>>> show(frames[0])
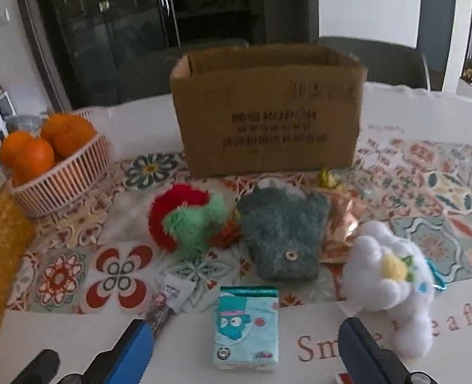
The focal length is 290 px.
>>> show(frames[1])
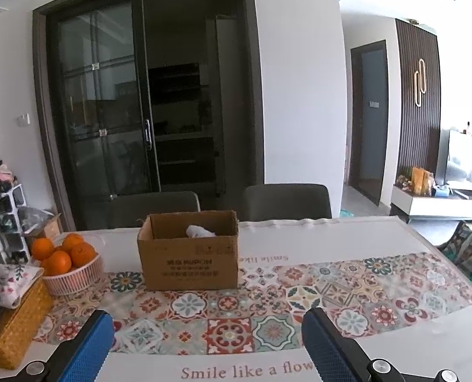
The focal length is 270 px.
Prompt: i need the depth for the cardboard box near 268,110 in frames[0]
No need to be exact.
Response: Around 0.34 m.

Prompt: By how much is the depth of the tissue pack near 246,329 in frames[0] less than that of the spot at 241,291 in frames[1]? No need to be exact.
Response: 0.41 m.

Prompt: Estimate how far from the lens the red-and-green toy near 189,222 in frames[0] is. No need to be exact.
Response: Around 0.27 m.

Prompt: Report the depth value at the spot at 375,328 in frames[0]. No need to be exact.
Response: Around 0.22 m.

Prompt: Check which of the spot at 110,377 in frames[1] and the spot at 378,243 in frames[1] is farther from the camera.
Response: The spot at 378,243 in frames[1].

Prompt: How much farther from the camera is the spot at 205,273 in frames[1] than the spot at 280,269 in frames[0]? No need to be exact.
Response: 0.37 m.

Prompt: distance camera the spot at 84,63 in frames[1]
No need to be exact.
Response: Around 1.55 m.

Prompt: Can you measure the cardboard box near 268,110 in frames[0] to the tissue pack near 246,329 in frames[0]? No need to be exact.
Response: Around 0.24 m.

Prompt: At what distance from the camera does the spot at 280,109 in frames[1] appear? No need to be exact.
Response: Around 1.68 m.

